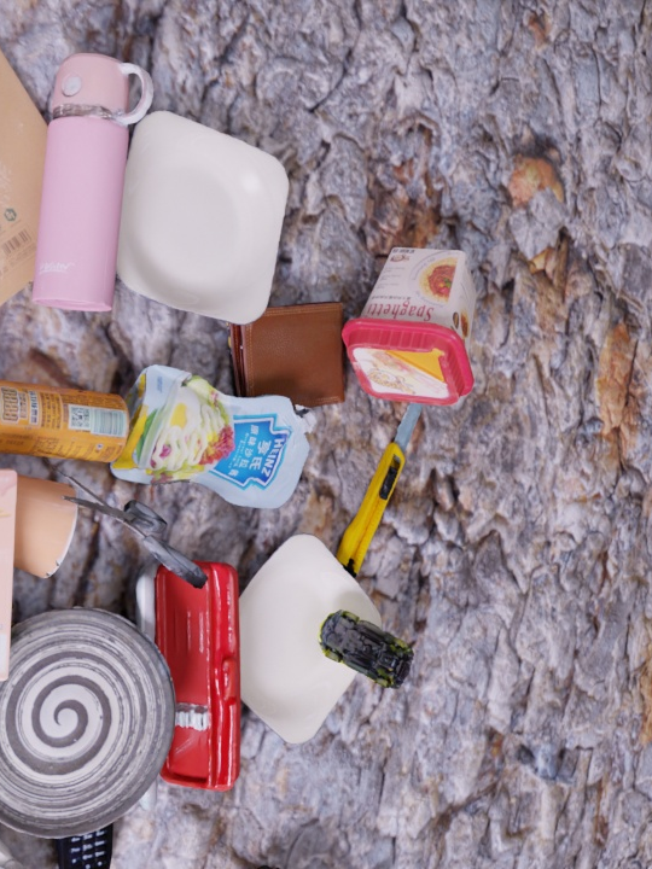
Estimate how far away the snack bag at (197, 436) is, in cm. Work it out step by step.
Edge pixels: (129, 403), (309, 451)
True size ≈ 16.6 cm
Apparent size = √((309 − 129)² + (451 − 403)²) = 186 px
Focal length ≈ 1110 px
Distance from the camera = focal length × true size ÷ apparent size = 1110 × 16.6 ÷ 186 = 99.1 cm
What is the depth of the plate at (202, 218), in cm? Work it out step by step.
Edge pixels: (215, 129), (179, 310)
True size ≈ 16.2 cm
Apparent size = √((215 − 179)² + (310 − 129)²) = 185 px
Distance from the camera = focal length × true size ÷ apparent size = 1110 × 16.2 ÷ 185 = 97.2 cm
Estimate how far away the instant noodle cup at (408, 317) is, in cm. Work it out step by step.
Edge pixels: (408, 248), (408, 403)
True size ≈ 14.9 cm
Apparent size = 403 − 248 = 155 px
Distance from the camera = focal length × true size ÷ apparent size = 1110 × 14.9 ÷ 155 = 106.7 cm
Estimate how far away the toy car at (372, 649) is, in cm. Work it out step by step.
Edge pixels: (321, 625), (409, 672)
True size ≈ 9.5 cm
Apparent size = √((409 − 321)² + (672 − 625)²) = 100 px
Distance from the camera = focal length × true size ÷ apparent size = 1110 × 9.5 ÷ 100 = 105.5 cm
